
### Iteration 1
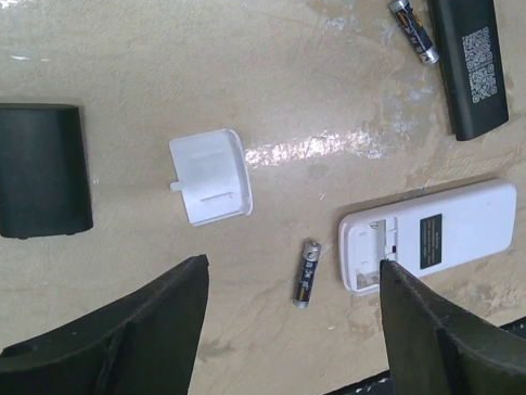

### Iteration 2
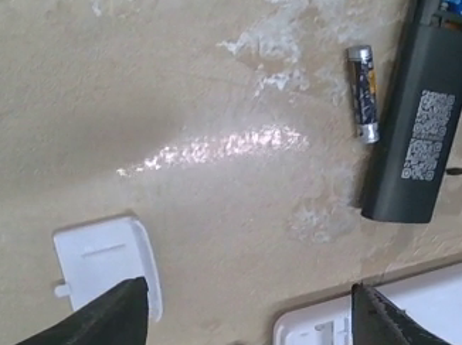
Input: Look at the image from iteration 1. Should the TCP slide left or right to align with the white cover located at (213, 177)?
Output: Left.
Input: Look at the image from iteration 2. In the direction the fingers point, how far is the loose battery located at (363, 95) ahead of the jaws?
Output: Approximately 0.112 m.
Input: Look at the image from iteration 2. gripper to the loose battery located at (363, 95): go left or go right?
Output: Right.
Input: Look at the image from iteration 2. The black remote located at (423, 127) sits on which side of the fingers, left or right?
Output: Right.
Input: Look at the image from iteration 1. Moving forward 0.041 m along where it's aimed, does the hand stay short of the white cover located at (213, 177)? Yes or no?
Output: Yes.
